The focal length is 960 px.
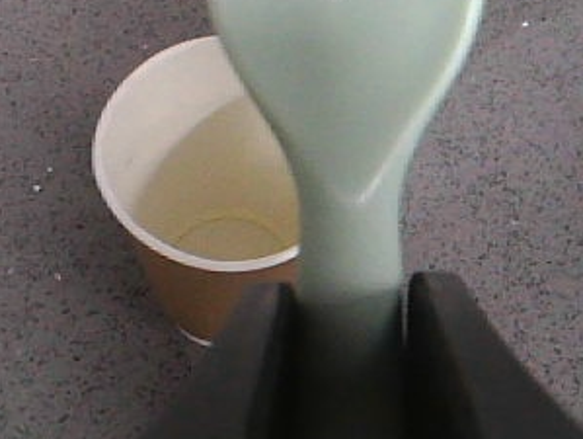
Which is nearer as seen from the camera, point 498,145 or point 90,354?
point 90,354

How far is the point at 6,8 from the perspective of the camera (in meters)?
0.487

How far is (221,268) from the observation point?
30.8 cm

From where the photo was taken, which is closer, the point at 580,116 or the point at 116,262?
the point at 116,262

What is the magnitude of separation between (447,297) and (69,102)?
0.382m

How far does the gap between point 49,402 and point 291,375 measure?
31.8 centimetres

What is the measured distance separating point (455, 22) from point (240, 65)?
28mm

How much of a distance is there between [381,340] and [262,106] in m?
0.032

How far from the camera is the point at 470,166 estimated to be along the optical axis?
465mm

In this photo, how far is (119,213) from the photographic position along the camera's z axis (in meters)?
0.308

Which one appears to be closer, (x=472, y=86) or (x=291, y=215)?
(x=291, y=215)

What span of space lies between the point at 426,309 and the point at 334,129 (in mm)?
25

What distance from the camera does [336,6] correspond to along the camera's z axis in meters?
0.119

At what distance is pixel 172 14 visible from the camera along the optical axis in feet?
1.610

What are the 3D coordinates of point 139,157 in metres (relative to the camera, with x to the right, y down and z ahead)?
(-0.055, -0.023, 0.351)

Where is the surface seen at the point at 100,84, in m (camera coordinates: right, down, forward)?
(-0.093, -0.066, 0.471)

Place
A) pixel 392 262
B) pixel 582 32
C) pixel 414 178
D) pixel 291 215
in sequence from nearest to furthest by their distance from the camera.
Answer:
pixel 392 262, pixel 291 215, pixel 414 178, pixel 582 32

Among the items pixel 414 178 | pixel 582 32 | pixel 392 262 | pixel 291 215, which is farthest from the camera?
pixel 582 32

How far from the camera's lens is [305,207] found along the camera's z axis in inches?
4.70

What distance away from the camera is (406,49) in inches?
4.70

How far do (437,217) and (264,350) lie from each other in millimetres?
361

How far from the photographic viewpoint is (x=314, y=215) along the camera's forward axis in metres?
0.118

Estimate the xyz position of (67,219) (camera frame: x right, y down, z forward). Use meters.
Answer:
(-0.100, -0.001, 0.440)
